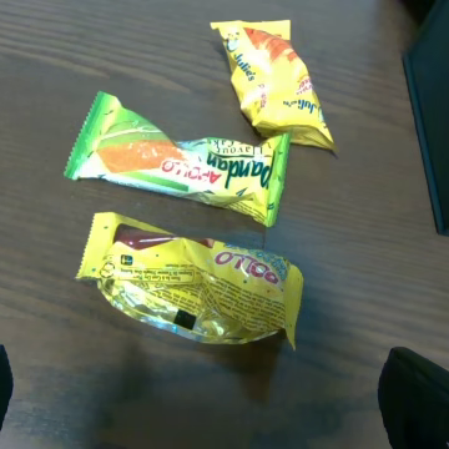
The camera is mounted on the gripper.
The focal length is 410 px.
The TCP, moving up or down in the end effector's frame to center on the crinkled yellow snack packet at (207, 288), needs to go 0.036 m down.
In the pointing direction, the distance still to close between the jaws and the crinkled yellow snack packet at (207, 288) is 0.083 m.
